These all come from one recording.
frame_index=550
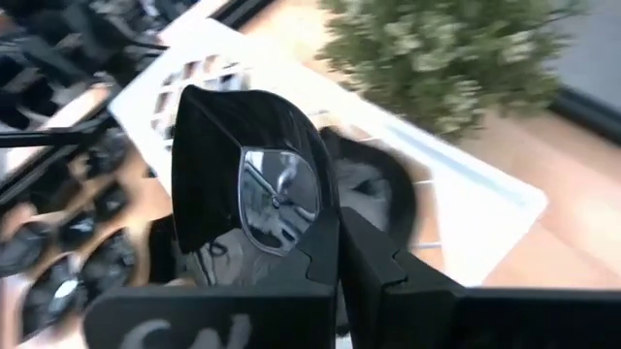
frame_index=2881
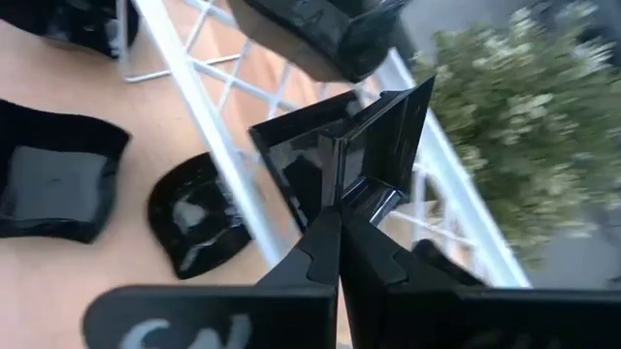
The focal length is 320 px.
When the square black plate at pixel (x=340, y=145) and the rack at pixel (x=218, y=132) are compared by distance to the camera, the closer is the square black plate.
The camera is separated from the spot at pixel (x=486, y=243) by twenty centimetres.
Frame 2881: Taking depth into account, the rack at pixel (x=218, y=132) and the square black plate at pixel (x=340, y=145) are six centimetres apart.
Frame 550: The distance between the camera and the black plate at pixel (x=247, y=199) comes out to thirteen centimetres.
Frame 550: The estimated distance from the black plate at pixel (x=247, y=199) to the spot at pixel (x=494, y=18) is seventeen centimetres.
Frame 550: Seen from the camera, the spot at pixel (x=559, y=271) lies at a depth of twenty-five centimetres.
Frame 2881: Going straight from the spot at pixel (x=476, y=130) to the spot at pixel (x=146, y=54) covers thirty centimetres.
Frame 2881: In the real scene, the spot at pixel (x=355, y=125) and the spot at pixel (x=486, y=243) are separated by fourteen centimetres, point to point.
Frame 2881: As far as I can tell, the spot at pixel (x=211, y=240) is twenty-five centimetres from the camera.
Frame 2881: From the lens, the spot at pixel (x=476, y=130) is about twenty-two centimetres away.
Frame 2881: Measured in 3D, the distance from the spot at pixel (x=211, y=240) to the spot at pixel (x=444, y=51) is twenty-five centimetres.
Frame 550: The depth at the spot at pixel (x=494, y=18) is eighteen centimetres.
